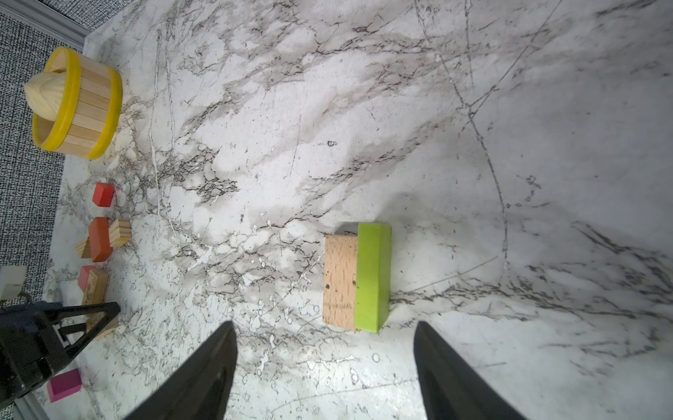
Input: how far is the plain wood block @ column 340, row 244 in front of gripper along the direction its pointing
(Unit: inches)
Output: 3.0 in more.
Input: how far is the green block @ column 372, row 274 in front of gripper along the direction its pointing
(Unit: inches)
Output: 1.8 in more.
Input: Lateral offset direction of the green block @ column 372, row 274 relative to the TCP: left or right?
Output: Pretty sure it's right.
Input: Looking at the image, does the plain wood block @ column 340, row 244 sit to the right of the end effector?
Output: yes
